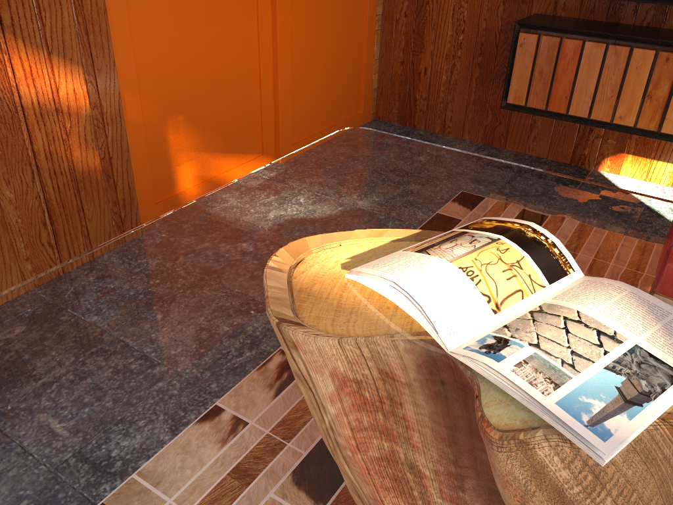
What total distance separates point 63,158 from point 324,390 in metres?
1.52

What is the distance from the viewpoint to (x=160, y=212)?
2321mm

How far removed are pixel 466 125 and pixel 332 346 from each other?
2715 millimetres

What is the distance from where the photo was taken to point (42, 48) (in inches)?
66.2

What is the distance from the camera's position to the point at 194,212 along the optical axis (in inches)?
40.7

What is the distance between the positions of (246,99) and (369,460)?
7.25 feet

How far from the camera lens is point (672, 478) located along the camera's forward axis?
0.58 meters

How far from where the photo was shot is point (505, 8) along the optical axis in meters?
2.85

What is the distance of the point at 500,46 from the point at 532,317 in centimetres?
251

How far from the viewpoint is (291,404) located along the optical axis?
25.5 inches

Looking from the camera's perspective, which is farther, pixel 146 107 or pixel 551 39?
pixel 551 39

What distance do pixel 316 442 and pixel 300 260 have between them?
0.36 m

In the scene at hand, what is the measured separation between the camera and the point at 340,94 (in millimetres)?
3135

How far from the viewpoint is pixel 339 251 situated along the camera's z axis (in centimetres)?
93

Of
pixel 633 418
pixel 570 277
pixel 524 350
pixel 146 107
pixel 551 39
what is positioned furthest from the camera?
pixel 551 39

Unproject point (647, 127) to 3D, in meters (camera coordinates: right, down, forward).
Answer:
(1.30, -0.52, 2.44)

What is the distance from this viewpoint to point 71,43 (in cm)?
175

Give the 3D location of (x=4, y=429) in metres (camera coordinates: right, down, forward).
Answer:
(-0.35, 0.18, 0.61)

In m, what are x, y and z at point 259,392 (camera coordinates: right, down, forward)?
(-0.09, 0.16, 0.66)

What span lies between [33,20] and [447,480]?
66.1 inches

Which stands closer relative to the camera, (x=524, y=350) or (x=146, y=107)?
(x=524, y=350)

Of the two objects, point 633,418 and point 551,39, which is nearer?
point 633,418

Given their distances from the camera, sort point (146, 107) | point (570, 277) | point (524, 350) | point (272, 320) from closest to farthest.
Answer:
point (524, 350) < point (272, 320) < point (570, 277) < point (146, 107)
